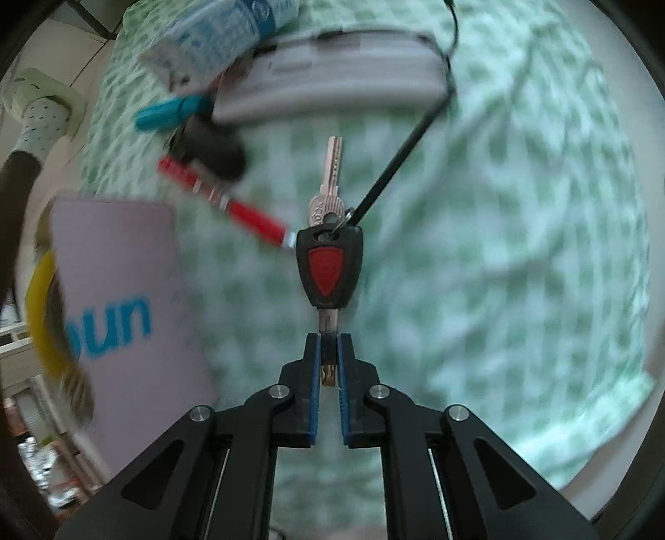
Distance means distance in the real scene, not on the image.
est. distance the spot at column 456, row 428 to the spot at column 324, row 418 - 9 cm
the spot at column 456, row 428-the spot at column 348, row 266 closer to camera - the spot at column 456, row 428
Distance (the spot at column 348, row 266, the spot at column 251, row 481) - 9 cm
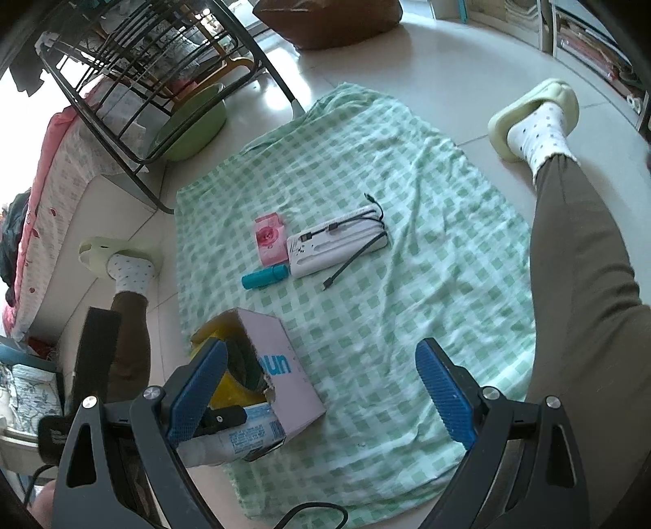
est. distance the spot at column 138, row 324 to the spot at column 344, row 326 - 36 cm
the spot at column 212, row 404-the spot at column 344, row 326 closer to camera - the spot at column 212, row 404
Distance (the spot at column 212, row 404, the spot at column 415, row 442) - 24 cm
